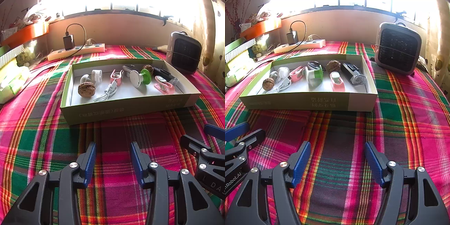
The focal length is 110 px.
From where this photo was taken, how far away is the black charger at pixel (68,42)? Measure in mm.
347

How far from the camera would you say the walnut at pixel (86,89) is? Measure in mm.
167

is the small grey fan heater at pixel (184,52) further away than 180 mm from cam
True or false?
True

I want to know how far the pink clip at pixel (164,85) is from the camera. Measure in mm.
182

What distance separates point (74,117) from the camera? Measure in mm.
132

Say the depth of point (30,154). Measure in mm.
111

